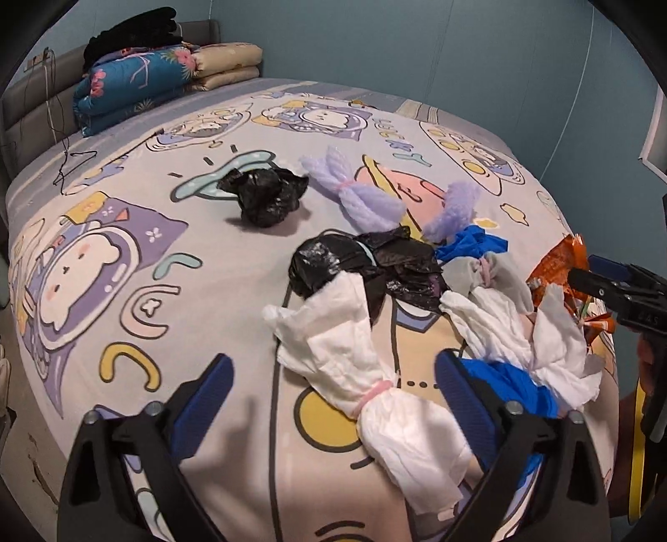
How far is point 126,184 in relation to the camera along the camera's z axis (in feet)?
0.909

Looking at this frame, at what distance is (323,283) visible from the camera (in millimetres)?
163

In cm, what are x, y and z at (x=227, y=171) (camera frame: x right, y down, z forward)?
(-14.7, -15.5, 30.9)

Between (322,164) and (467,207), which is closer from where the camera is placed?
(467,207)

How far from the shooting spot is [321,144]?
0.387 metres

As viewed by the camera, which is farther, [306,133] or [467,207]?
[306,133]

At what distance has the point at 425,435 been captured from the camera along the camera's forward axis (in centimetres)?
11.1

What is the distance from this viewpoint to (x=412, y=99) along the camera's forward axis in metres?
1.204

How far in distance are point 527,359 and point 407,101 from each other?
57.39 inches

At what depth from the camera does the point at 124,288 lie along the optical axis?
0.163 metres

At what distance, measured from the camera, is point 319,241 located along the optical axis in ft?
0.569

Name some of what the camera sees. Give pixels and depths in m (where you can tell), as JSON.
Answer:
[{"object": "wall", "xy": [458, 50]}, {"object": "bed", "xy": [124, 292], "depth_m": 0.160}, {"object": "black cable", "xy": [71, 157]}, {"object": "folded blue floral quilt", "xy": [134, 88]}]

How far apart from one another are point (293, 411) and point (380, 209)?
197 mm

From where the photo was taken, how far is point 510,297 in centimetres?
16.6

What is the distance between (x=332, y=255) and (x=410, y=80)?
158.7cm

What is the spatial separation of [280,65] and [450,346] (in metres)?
1.994

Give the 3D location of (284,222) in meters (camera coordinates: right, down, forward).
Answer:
(-0.049, -0.061, 0.248)

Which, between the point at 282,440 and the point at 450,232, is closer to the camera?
the point at 282,440
